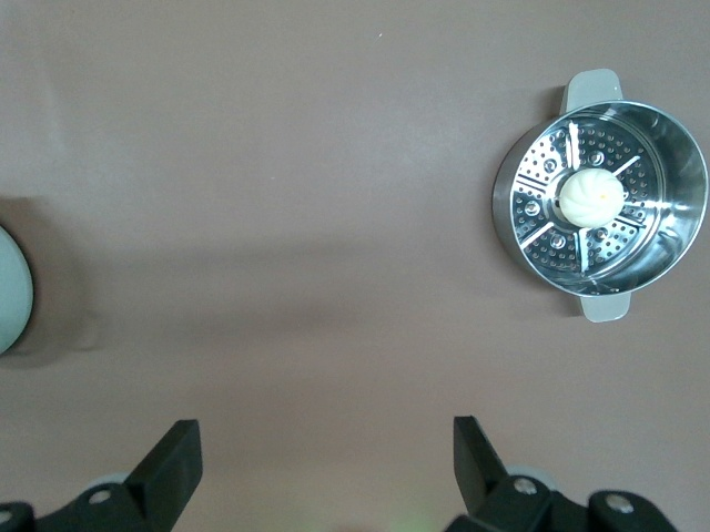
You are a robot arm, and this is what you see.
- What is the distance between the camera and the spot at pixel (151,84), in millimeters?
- The distance between the lens and the spot at pixel (151,84) is 575 mm.
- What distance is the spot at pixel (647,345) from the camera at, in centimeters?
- The estimated depth of the spot at pixel (647,345) from the camera is 62.8 cm.
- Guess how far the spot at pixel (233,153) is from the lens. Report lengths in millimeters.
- The spot at pixel (233,153) appears at a camera distance of 590 mm.
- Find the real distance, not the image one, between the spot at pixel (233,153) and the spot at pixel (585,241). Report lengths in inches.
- In the real scene, the spot at pixel (233,153) and the spot at pixel (585,241) are separated by 19.9 in, point to point.
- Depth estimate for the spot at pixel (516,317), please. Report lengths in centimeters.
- From the viewpoint of this photo, the spot at pixel (516,317) is 62.5 cm away.
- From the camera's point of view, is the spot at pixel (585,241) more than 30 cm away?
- yes
